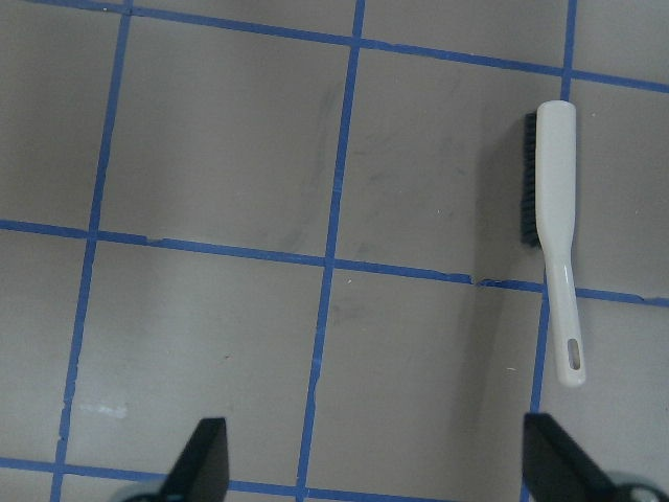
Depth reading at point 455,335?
Looks like 20.4 inches.
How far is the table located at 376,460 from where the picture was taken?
Maybe 20.0 inches.
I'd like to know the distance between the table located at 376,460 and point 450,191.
11.7 inches
